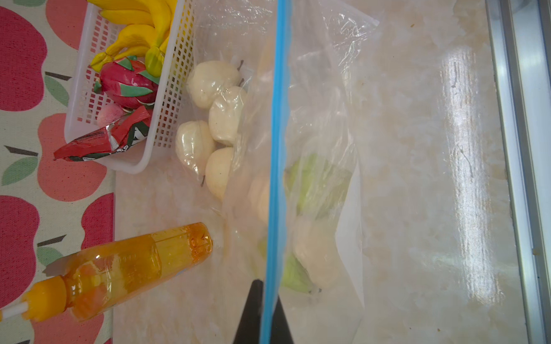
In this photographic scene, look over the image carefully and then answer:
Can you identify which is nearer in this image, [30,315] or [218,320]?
[30,315]

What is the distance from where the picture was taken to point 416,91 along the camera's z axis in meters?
0.285

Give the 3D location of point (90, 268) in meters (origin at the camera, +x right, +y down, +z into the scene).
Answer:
(-0.206, 0.101, 0.223)

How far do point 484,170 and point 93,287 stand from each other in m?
0.458

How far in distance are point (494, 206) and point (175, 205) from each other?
0.487 m

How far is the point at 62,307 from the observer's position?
0.206m

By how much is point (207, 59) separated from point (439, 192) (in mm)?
436

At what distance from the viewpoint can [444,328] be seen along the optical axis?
26.4 centimetres

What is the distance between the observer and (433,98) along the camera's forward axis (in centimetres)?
27.8

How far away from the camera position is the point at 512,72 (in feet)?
0.832

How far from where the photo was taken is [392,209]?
11.34 inches

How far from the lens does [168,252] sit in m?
0.300

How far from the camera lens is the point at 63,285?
0.209 meters

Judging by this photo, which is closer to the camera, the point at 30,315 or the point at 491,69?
the point at 30,315

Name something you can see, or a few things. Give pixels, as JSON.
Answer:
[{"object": "strip", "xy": [276, 149]}]

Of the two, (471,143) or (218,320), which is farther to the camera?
(218,320)

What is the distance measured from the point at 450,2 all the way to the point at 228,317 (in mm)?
541

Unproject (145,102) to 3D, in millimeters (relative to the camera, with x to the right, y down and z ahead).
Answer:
(-253, -126, 394)
